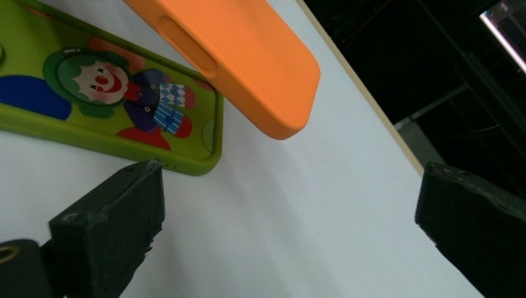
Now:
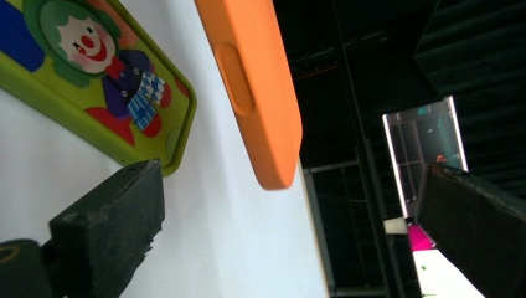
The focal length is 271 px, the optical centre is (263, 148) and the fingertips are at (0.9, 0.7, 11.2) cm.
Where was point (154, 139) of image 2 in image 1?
[189, 138]
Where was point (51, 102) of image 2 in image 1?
[87, 137]
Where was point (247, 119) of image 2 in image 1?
[217, 79]
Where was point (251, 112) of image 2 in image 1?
[217, 71]
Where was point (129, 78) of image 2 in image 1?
[148, 95]
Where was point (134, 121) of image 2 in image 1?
[164, 128]
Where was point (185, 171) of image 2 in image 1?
[241, 157]
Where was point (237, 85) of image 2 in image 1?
[194, 51]
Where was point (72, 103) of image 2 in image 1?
[104, 133]
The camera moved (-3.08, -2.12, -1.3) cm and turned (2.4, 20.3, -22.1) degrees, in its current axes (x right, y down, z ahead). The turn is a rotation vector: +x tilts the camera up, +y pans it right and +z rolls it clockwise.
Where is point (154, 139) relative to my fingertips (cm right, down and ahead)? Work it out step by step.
Match in image 1: (189, 138)
Lens distortion: small
With the camera's turn undone = (189, 138) rotated by (-2.4, -20.3, 22.1) degrees = (82, 96)
Parallax in x = 82 - 154 = -72 px
Pixels from centre = 82 - 263 = -181 px
Depth = (focal length * move right - pixels from centre * move ahead) / parallax = (271 * (-3.08) - (-181) * (-1.3)) / (-72) = (-834.68 - 235.3) / (-72) = -1069.98 / (-72) = 14.9 cm
Right of the camera = (x - centre x) * depth / focal length = (154 - 263) * 14.9 / 271 = -6.0 cm
Down from the camera = (y - centre y) * depth / focal length = (139 - 148) * 14.9 / 271 = -0.5 cm
From the fingertips = (right, down, depth) - fingertips = (-6.0, -0.5, 14.9) - (0.9, 0.7, 11.2) = (-6.9, -1.2, 3.7) cm
Between the fingers? no
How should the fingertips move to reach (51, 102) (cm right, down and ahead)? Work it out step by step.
Match in image 1: (87, 137)
Lens distortion: small
With the camera's turn undone = (87, 137) rotated by (-2.4, -20.3, 22.1) degrees = (-70, 33)
Parallax in x = -70 - 51 = -121 px
Pixels from centre = -70 - 263 = -333 px
Depth = (focal length * move right - pixels from centre * move ahead) / parallax = (271 * (-3.08) - (-333) * (-1.3)) / (-121) = (-834.68 - 432.9) / (-121) = -1267.58 / (-121) = 10.5 cm
Right of the camera = (x - centre x) * depth / focal length = (51 - 263) * 10.5 / 271 = -8.2 cm
Down from the camera = (y - centre y) * depth / focal length = (102 - 148) * 10.5 / 271 = -1.8 cm
From the fingertips = (right, down, depth) - fingertips = (-8.2, -1.8, 10.5) - (0.9, 0.7, 11.2) = (-9.1, -2.5, -0.7) cm
Between the fingers? no
